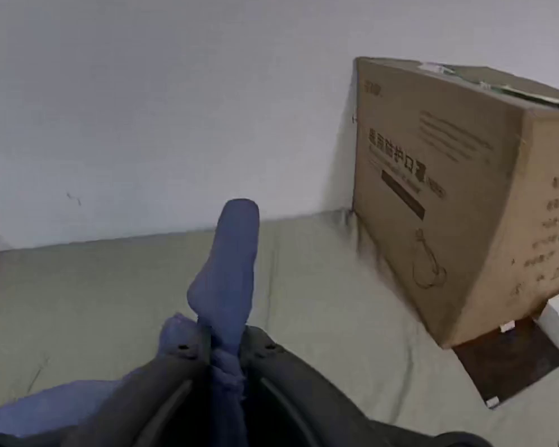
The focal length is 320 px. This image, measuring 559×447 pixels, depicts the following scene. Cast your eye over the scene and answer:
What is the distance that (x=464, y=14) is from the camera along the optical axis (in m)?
0.793

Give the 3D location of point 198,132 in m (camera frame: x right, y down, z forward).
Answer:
(-0.227, -0.258, 0.859)

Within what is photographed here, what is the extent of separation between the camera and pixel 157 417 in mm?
61

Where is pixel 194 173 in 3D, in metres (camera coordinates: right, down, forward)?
(-0.252, -0.148, 0.920)

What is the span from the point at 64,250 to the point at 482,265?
3.767 feet

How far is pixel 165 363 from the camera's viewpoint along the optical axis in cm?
8.2

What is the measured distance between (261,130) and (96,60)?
513 millimetres

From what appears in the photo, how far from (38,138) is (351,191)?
3.357 ft

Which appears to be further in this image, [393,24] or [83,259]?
[83,259]

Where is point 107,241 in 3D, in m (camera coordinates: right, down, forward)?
(-0.566, 0.066, 0.953)

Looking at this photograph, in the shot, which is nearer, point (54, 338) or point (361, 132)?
point (54, 338)

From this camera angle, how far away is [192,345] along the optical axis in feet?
0.311

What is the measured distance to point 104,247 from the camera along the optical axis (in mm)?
924

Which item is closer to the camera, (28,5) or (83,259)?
(28,5)

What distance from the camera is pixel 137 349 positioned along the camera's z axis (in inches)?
24.11

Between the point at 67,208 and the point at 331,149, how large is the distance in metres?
0.879

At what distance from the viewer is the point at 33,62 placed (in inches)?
24.90

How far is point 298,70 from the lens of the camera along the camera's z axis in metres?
0.824

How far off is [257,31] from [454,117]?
54.5 centimetres

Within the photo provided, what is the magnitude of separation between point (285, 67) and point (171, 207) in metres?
0.548

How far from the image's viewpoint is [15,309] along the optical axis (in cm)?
66.4
